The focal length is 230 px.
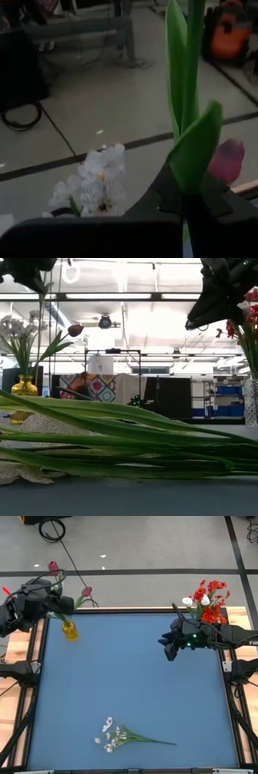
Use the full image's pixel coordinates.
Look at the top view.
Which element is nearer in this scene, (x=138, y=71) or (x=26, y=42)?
(x=26, y=42)

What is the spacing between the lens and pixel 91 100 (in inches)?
91.04

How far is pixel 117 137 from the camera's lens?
6.216 feet

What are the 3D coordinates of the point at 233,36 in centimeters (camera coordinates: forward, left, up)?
(256.1, -121.4, 108.7)

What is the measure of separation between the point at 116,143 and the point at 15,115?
0.97 m

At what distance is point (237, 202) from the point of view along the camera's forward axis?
0.06m

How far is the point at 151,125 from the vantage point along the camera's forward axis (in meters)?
1.97

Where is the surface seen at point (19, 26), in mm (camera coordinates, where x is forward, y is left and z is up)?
(2243, 970, 917)

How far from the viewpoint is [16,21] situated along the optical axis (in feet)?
7.29

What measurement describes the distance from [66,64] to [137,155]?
1512 millimetres

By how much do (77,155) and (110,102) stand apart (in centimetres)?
67.8

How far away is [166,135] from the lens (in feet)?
6.12

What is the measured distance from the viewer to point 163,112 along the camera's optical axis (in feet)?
6.89

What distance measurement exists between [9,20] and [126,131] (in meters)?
1.44

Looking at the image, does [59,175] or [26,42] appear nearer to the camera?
[59,175]

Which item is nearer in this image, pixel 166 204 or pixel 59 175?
pixel 166 204

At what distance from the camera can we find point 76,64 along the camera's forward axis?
2722 millimetres
